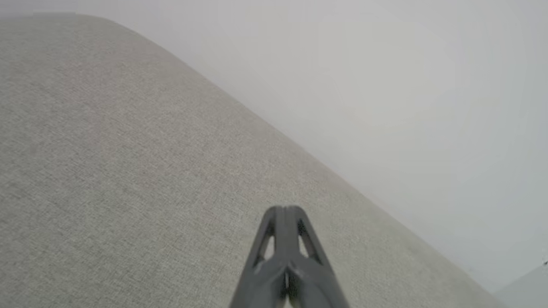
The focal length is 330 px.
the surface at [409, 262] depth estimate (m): 0.412
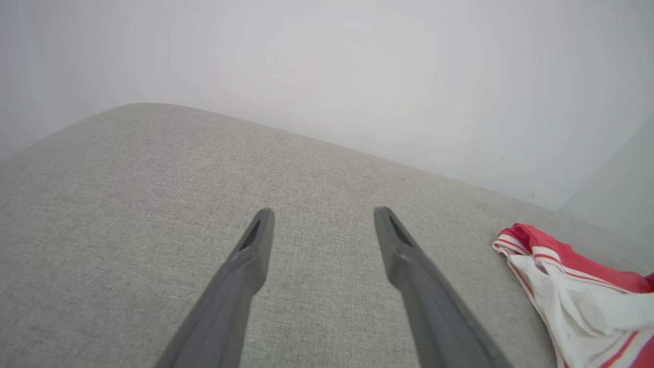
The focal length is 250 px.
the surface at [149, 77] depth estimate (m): 0.531
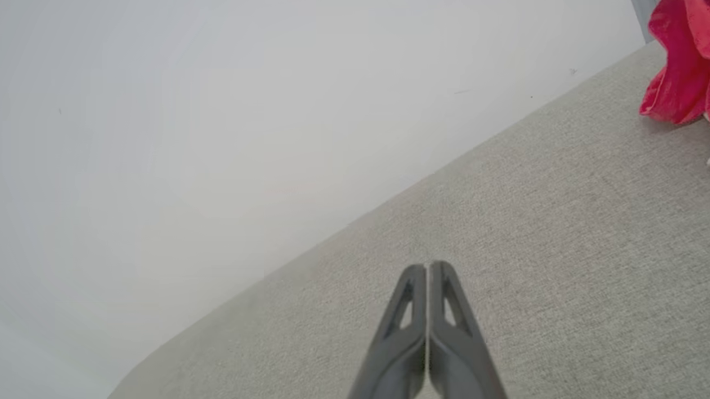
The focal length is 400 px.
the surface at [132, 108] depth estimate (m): 0.590
